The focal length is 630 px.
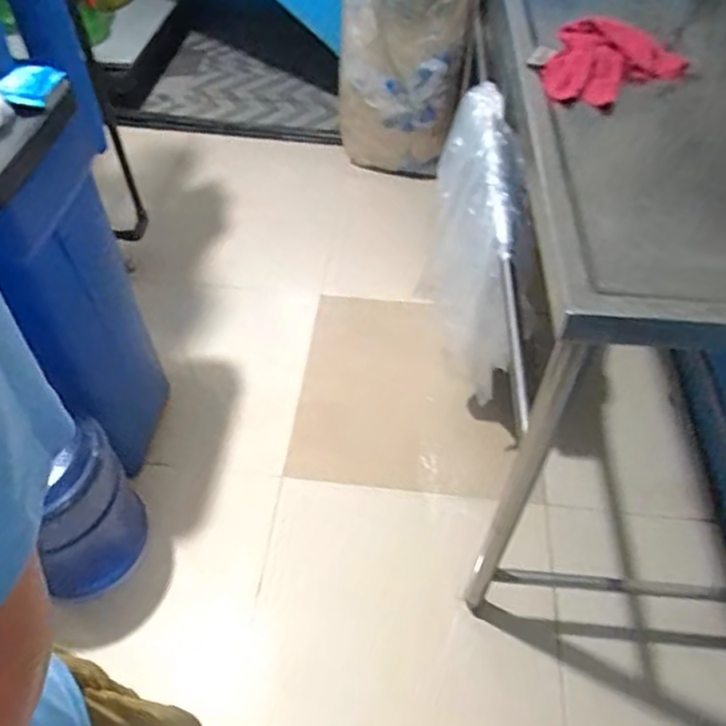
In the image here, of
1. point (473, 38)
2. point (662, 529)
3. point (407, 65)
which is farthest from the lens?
point (407, 65)

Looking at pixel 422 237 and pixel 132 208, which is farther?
pixel 132 208

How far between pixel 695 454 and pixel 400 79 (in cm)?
129.6

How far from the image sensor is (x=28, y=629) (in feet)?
0.946

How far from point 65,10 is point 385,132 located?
101.0 cm

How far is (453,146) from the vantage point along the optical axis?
149.4 cm

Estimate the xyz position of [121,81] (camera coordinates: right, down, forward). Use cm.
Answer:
(-94.7, -110.4, 248.0)

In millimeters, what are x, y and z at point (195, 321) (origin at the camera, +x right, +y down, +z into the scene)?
(-563, -139, 2119)

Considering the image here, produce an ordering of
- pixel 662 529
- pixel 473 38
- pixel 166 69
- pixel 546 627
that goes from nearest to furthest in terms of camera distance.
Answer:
pixel 546 627, pixel 662 529, pixel 473 38, pixel 166 69

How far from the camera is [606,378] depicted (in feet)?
5.327

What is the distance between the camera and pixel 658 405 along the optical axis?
5.247 feet

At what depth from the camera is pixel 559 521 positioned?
1.458 metres

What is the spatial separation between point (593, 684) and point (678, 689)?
15.4 centimetres

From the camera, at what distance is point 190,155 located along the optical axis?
2.263 m

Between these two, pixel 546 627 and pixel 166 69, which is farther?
pixel 166 69

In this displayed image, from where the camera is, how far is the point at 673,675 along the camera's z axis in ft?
3.975

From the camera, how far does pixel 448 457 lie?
5.843 feet

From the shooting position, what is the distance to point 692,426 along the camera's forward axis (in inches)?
61.85

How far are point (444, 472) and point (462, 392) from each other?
34.2 centimetres

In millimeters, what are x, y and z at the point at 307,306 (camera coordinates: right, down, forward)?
(-170, -174, 1944)

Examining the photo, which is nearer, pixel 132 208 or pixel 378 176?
pixel 132 208

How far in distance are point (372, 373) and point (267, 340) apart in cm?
36.9

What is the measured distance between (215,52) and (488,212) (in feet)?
5.954
